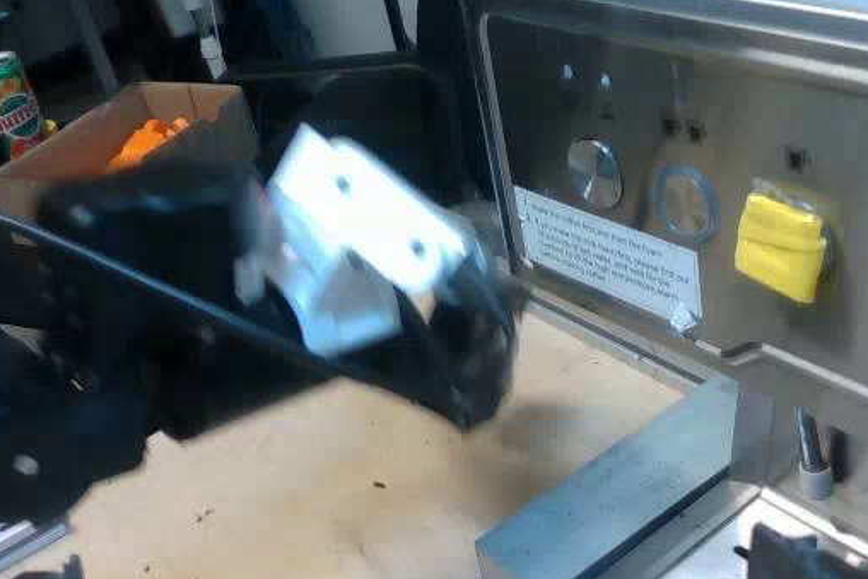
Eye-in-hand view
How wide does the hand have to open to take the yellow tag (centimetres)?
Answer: 2.0 centimeters wide.
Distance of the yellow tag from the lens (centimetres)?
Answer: Roughly 22.6 centimeters.
